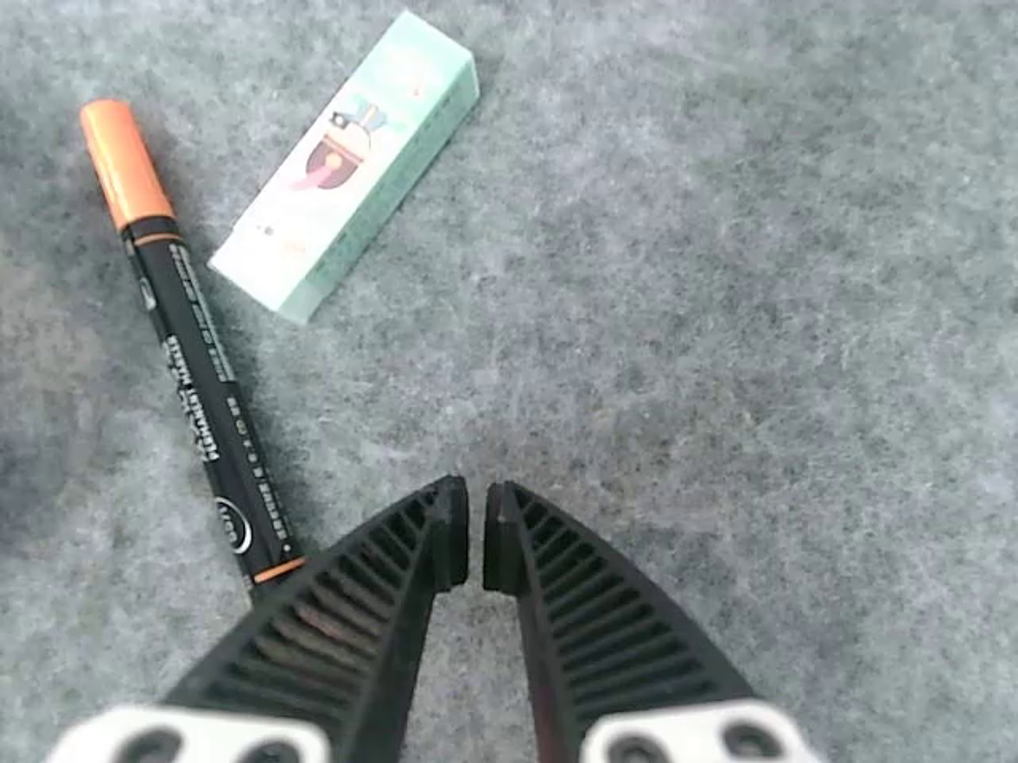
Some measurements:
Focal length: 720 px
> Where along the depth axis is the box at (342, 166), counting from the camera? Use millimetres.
135
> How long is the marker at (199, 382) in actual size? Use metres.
0.100
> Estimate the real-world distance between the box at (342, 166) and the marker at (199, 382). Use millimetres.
49
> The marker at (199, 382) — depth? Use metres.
0.137
